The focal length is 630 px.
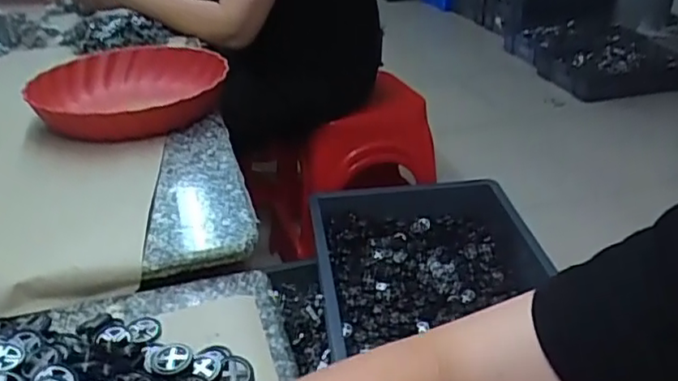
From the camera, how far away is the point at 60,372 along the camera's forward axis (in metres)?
0.392

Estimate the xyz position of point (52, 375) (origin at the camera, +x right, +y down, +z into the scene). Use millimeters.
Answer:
(-178, 115, 388)

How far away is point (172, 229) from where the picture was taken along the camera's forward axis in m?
0.564

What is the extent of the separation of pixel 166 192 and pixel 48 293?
0.499ft

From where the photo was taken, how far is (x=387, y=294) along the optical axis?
46.78 inches

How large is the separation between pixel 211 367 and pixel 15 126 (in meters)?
0.477

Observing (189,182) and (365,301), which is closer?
(189,182)

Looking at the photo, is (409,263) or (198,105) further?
(409,263)

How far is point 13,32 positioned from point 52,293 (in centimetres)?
75.7

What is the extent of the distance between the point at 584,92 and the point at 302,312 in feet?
6.712

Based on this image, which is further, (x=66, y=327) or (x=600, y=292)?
(x=66, y=327)

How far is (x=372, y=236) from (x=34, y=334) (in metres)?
0.877

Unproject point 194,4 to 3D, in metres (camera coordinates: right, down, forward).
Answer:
(-0.241, -0.310, 1.040)

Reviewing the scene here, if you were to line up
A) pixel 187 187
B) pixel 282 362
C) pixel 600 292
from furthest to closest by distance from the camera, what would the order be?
1. pixel 187 187
2. pixel 282 362
3. pixel 600 292

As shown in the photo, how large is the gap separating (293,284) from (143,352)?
33.70 inches

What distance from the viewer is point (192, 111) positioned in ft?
2.364

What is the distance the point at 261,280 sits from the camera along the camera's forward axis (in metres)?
0.532

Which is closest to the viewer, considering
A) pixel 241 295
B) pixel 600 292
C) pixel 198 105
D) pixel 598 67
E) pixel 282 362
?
pixel 600 292

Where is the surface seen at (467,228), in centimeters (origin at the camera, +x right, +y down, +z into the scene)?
(27.2, 8.0, 132.4)

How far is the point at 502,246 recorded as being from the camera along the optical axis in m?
1.282

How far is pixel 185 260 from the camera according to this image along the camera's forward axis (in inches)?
20.79

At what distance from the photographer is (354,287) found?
1.191 metres

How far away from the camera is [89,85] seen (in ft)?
2.760
